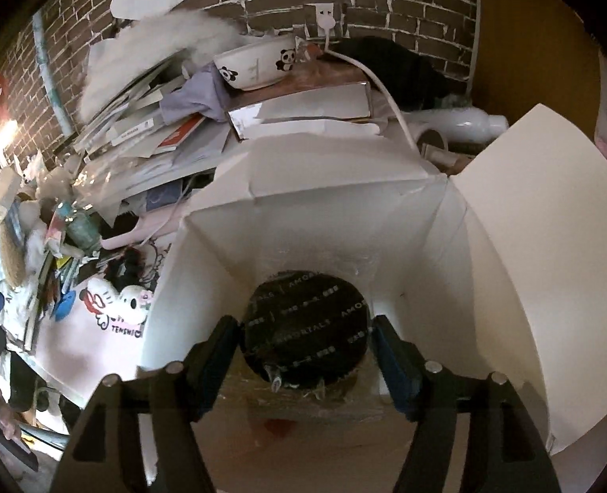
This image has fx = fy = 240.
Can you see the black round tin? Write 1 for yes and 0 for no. 1
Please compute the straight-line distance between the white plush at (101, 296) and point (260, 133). 267 mm
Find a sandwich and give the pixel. sandwich not found
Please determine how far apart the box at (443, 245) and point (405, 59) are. 288 mm
